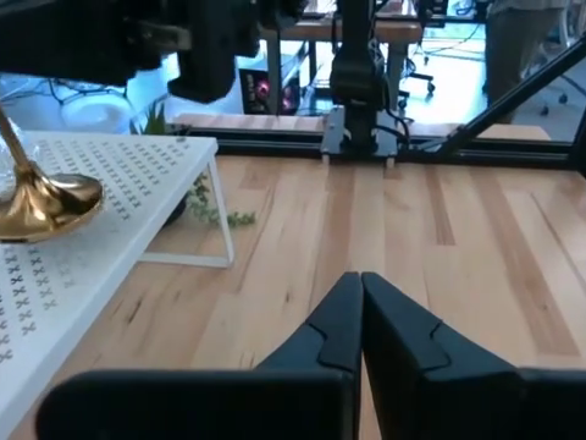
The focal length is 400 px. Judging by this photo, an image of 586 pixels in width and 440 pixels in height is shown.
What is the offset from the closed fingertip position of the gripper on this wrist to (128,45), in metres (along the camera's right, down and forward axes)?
(-0.107, -0.113, 0.111)

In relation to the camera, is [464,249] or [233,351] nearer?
[233,351]

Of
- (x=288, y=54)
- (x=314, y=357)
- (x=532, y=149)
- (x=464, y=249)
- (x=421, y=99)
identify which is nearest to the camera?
(x=314, y=357)

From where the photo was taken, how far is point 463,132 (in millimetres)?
619

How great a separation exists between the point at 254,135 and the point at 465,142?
0.376 metres

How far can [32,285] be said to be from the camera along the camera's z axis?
0.775 ft

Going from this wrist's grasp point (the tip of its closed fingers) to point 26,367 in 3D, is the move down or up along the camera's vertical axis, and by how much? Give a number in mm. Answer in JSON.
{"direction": "down", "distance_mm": 47}

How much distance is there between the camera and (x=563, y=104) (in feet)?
9.643

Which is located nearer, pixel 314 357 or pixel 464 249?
pixel 314 357

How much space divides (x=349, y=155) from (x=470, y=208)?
0.705ft

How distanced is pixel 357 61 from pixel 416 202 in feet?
0.746

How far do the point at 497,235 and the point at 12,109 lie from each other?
3993 millimetres

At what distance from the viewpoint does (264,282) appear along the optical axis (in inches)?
17.69

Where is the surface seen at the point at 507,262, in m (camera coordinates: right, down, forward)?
(0.255, 0.050, 0.450)

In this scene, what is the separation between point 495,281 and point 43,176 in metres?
0.427

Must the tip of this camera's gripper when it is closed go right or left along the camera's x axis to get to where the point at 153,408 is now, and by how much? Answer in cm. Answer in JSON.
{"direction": "left", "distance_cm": 3.2}

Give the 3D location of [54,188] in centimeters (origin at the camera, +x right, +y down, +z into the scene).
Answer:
(-14.7, -1.9, 25.7)

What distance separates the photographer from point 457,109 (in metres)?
2.748

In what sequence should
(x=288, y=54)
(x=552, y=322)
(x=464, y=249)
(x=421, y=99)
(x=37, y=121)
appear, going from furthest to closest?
(x=37, y=121), (x=421, y=99), (x=288, y=54), (x=464, y=249), (x=552, y=322)

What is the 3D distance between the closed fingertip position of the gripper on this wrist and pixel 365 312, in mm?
25

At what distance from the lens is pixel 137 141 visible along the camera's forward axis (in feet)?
1.295

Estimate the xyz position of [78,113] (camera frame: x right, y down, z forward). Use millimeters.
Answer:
(-1699, -852, 3297)

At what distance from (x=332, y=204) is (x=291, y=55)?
6.916 feet

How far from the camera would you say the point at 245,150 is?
717mm

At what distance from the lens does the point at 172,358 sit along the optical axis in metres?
0.374

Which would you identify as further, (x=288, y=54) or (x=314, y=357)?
(x=288, y=54)

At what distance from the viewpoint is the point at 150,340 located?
394mm
